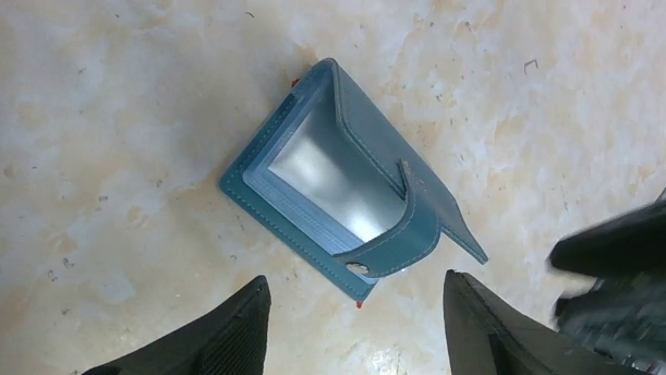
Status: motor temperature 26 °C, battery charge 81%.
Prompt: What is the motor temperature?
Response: The motor temperature is 26 °C.

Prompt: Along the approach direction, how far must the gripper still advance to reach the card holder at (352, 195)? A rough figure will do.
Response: around 6 centimeters

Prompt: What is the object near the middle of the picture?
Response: a blue-green card holder

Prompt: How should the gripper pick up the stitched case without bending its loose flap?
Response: Grip the main body, not the flap.

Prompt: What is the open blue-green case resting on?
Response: It is resting on a beige, mottled surface.

